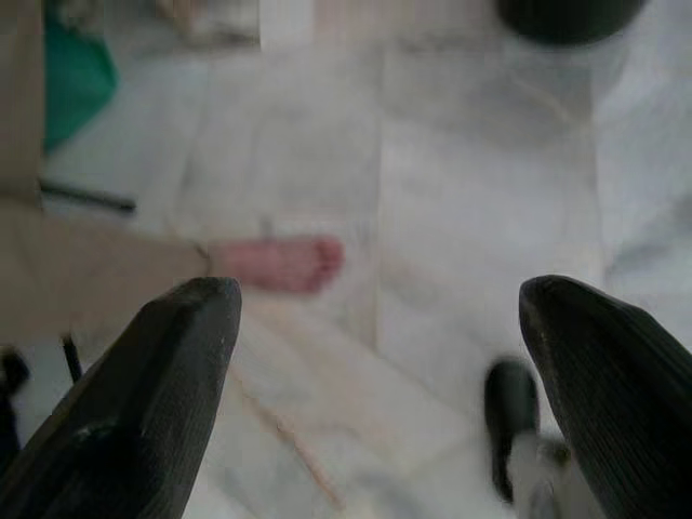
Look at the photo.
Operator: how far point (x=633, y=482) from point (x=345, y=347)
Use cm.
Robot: 62.7
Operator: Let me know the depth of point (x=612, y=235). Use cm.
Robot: 63.3
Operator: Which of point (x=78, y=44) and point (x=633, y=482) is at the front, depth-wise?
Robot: point (x=633, y=482)
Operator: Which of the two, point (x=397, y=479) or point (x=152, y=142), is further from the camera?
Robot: point (x=152, y=142)
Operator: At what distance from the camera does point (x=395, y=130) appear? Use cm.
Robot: 73.5
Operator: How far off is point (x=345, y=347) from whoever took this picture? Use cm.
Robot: 68.4
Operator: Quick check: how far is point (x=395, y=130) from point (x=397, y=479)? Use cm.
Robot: 54.0
